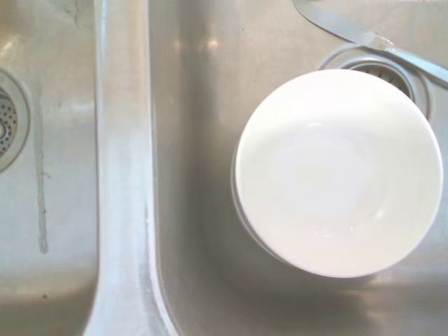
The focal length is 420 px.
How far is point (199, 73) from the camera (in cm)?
39.8
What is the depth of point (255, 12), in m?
0.403
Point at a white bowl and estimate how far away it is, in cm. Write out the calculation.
Location: (337, 171)
Edges: (303, 270), (375, 77)
Apparent size = √((375 − 303)² + (270 − 77)²) = 206 px
Actual size ≈ 14.8 cm
Depth = focal length × actual size / apparent size = 420 × 14.8 / 206 = 30.2 cm
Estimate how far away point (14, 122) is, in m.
0.399
